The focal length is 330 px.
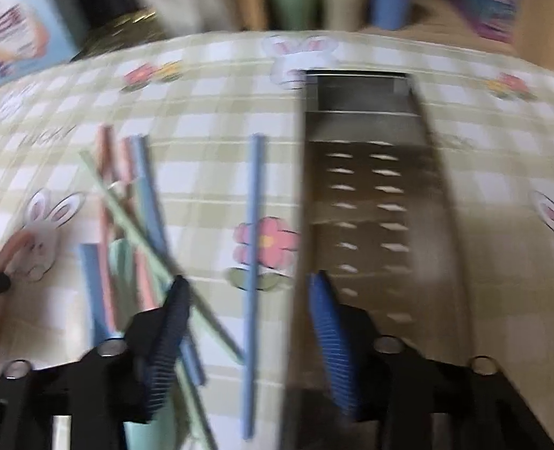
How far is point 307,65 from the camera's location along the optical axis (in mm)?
324

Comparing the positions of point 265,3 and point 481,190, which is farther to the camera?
point 265,3

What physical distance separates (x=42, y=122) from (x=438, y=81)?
474mm

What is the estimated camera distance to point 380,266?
206mm

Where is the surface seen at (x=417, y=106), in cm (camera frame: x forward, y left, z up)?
(22.4, -10.8, 8.7)

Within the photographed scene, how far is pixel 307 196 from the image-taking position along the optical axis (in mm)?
238

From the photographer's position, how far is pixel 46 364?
0.589ft

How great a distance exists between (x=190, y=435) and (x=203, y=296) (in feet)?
0.291

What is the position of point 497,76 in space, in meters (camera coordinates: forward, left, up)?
(0.308, -0.273, 0.172)

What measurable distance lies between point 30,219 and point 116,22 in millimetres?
497

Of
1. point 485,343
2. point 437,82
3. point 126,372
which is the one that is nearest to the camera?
point 126,372

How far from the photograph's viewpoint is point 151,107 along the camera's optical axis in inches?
12.22

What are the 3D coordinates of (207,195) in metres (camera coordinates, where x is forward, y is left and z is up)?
(0.245, 0.052, 0.022)

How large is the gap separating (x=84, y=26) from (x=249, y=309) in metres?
0.615

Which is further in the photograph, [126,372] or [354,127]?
[354,127]

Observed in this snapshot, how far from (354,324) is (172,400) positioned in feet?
0.447

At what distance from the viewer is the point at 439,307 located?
187mm

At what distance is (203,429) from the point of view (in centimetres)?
16.1

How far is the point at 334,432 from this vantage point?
15.6cm

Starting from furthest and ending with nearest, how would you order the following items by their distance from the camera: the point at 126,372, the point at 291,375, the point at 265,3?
the point at 265,3 → the point at 291,375 → the point at 126,372

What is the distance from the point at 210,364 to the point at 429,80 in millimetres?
332

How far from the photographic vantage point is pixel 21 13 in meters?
0.364

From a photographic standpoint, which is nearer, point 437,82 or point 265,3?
point 437,82
